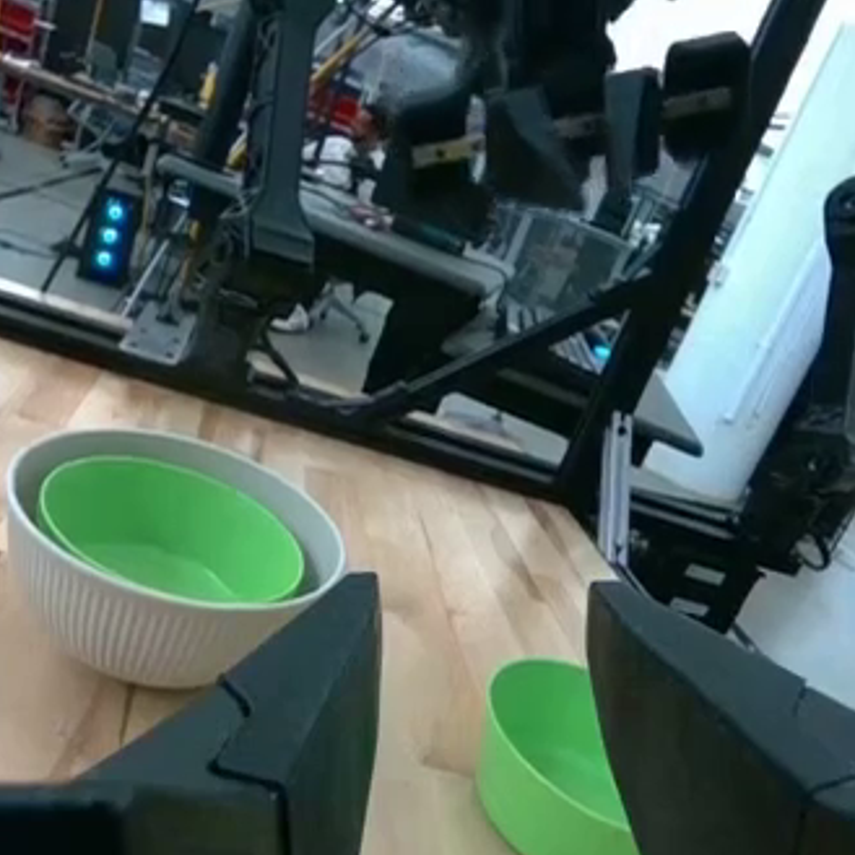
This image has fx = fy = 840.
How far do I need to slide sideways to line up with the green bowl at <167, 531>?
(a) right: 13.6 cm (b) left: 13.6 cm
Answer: b
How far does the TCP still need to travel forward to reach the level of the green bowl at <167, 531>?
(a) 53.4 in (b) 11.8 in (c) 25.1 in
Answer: b
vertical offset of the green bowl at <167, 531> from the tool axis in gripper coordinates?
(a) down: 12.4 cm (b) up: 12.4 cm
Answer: a
